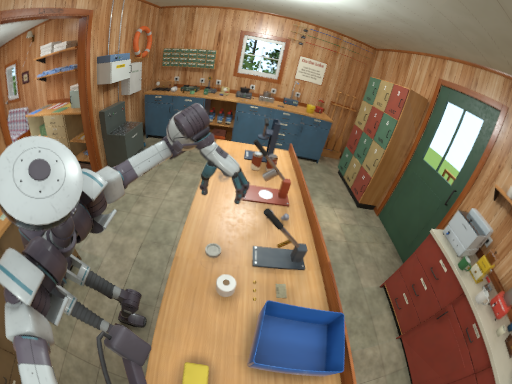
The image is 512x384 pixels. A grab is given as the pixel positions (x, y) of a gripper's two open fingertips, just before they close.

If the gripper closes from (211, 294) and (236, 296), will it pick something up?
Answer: No

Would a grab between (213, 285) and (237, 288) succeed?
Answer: Yes

